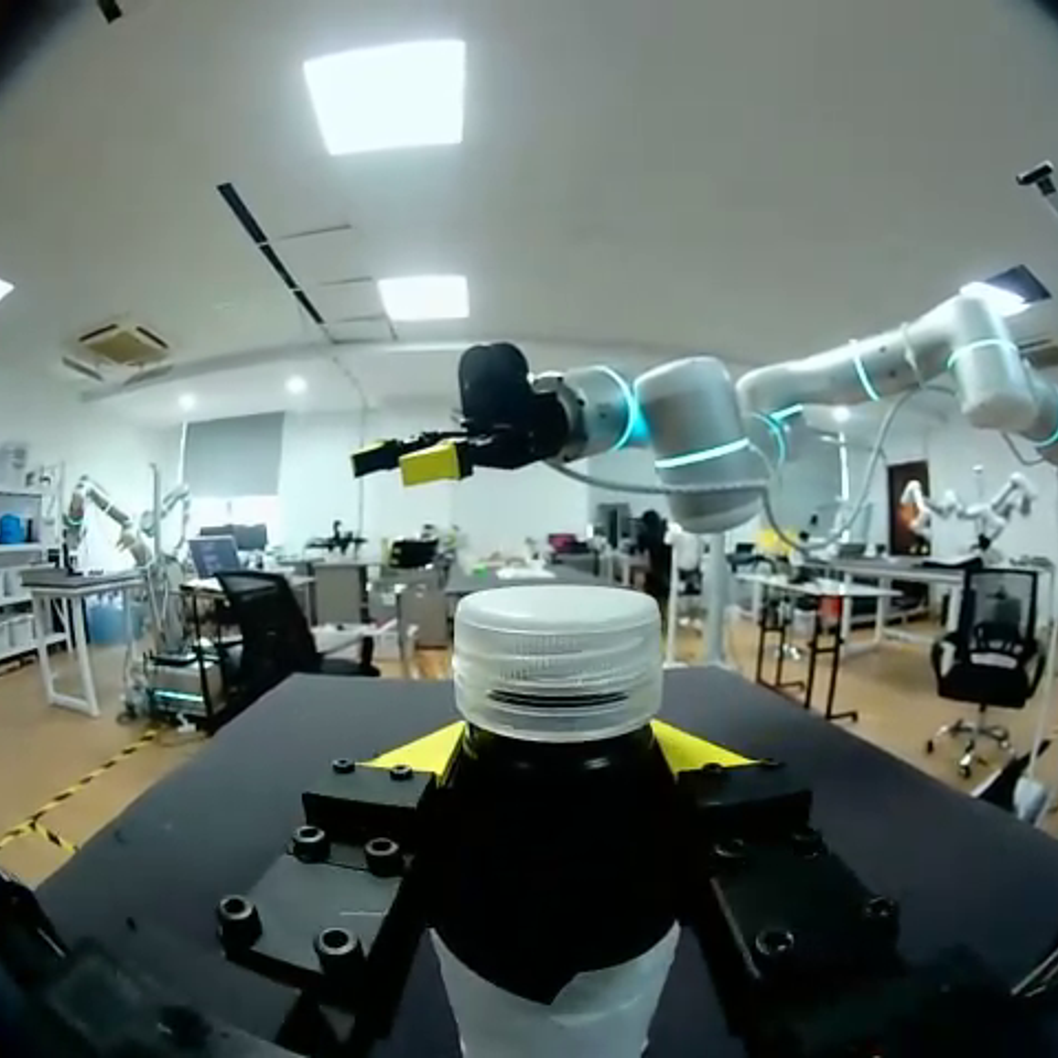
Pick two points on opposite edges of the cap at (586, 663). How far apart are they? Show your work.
True span ≈ 4.2 cm
Endpoints: (452, 663), (662, 663)
Apparent span = 662 - 452 = 210 px
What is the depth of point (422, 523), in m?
4.496
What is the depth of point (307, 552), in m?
3.989
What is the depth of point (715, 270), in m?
2.270
